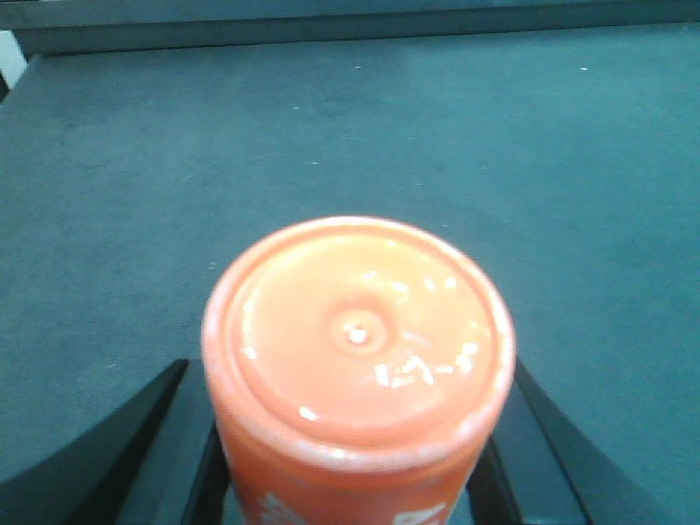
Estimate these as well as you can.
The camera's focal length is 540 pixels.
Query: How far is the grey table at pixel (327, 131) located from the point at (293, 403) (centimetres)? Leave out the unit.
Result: 63.0
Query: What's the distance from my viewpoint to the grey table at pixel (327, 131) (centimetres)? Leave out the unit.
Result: 68.7
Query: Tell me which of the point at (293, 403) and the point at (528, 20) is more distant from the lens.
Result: point at (528, 20)
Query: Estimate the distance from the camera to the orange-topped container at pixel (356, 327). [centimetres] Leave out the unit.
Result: 8.7
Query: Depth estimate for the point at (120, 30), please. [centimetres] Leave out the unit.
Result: 81.5
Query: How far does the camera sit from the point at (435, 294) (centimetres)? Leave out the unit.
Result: 9.1
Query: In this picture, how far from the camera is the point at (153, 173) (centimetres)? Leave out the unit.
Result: 64.6
